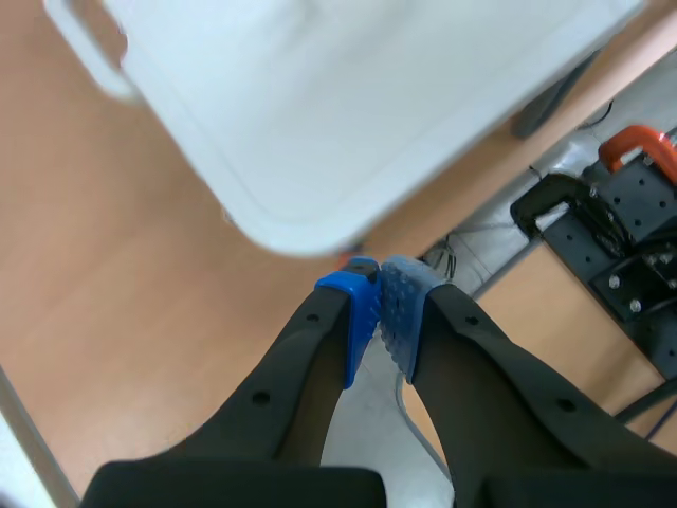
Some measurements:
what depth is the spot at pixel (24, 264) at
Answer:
The spot at pixel (24, 264) sits about 593 millimeters away.
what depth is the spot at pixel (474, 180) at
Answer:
The spot at pixel (474, 180) sits about 473 millimeters away.
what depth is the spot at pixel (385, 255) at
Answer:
The spot at pixel (385, 255) sits about 492 millimeters away.
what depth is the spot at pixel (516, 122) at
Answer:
The spot at pixel (516, 122) sits about 433 millimeters away.
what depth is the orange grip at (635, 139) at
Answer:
The orange grip at (635, 139) sits about 425 millimeters away.
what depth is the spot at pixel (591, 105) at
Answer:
The spot at pixel (591, 105) sits about 436 millimeters away.
